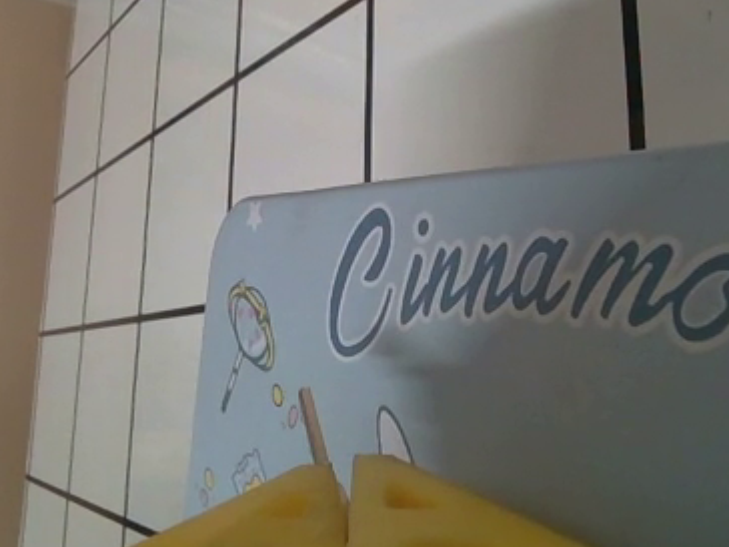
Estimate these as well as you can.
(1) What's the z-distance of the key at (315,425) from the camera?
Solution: Looks like 4.7 inches.
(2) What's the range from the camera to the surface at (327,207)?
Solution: Close to 5.0 inches.
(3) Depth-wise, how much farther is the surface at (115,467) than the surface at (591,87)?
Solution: Estimated 9.2 inches.
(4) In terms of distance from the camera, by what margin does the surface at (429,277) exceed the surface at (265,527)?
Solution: The gap is 1.1 inches.
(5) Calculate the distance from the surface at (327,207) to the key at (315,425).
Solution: About 1.4 inches apart.
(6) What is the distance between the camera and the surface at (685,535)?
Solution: It's 2.9 inches away.
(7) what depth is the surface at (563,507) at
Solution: 3.3 inches, roughly.
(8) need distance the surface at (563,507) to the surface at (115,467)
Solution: I get 14.7 inches.
